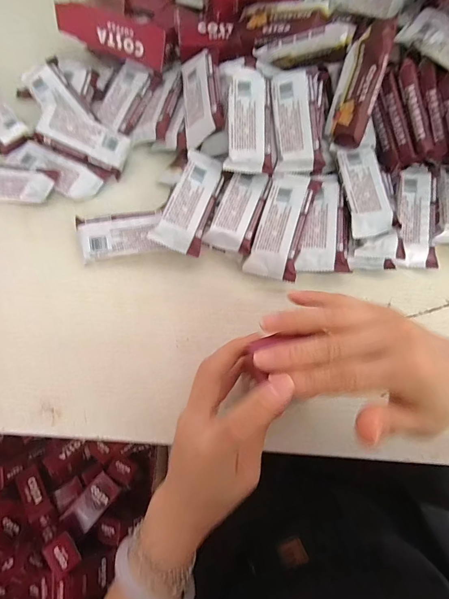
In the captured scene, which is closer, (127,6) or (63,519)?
(127,6)

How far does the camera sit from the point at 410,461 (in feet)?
0.97

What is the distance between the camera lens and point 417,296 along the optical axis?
349 mm

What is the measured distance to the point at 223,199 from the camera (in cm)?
35.0

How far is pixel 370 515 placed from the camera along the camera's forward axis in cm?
36.7

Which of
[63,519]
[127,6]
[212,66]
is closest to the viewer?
[212,66]

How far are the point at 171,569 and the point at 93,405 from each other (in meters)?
0.15

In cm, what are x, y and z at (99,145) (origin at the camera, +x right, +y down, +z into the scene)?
(-14.4, -17.7, 37.2)

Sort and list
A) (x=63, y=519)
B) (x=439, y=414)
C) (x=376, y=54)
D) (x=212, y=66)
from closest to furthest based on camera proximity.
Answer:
(x=439, y=414) → (x=376, y=54) → (x=212, y=66) → (x=63, y=519)

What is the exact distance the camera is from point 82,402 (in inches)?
12.05

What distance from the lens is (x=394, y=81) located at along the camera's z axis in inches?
13.19

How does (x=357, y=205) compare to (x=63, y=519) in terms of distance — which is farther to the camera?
(x=63, y=519)

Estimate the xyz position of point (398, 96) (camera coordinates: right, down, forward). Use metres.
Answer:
(0.182, -0.213, 0.340)

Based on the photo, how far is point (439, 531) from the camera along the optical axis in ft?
1.27

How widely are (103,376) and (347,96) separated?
0.39 meters

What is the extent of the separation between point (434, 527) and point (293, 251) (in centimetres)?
37.5

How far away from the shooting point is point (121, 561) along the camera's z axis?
252 millimetres

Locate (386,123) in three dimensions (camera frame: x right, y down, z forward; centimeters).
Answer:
(17.9, -19.4, 35.8)

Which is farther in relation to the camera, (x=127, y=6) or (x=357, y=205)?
(x=127, y=6)

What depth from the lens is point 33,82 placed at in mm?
380

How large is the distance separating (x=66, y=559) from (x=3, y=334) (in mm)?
459

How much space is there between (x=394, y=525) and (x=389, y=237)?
1.059 feet

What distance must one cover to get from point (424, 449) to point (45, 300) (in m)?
0.40
